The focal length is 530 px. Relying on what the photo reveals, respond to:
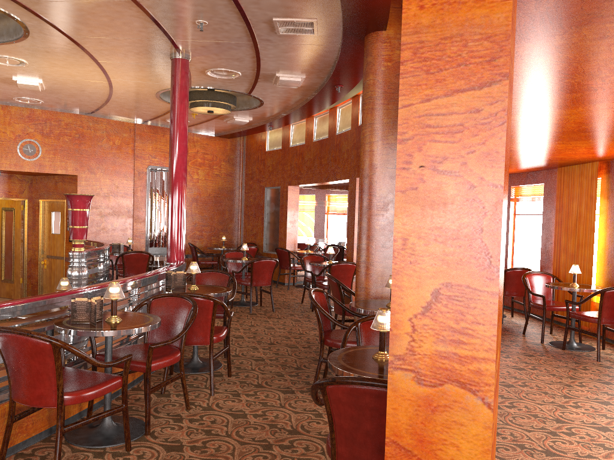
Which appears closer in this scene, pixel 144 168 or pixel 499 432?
pixel 499 432

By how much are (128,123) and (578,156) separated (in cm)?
793

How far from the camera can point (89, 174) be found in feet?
32.3

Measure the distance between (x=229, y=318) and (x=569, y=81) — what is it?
9.72 feet

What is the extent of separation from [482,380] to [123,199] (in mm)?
9965

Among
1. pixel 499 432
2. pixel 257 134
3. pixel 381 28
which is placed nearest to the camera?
pixel 499 432

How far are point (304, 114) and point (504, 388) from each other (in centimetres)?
583

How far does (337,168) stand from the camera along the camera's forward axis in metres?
8.99

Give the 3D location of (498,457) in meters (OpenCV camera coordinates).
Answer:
(1.16, 1.34, 3.23)

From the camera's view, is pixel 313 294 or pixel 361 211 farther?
pixel 361 211

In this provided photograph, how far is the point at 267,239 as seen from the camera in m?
11.7

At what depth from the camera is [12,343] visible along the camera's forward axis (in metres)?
2.69

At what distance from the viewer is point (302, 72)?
6553mm

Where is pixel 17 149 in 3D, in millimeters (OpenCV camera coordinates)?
(-4993, -1516, 9157)

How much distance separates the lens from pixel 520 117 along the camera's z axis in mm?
4118

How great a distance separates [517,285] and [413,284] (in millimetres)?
6763

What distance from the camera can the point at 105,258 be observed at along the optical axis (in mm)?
8204

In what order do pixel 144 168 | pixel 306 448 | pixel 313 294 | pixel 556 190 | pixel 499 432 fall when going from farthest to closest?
1. pixel 144 168
2. pixel 556 190
3. pixel 313 294
4. pixel 499 432
5. pixel 306 448

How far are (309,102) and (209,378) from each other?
15.8 feet

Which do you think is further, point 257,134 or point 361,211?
point 257,134

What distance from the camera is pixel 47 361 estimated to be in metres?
2.69

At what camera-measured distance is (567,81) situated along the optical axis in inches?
121

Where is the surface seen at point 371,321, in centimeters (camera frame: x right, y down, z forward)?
(41, 54, 339)
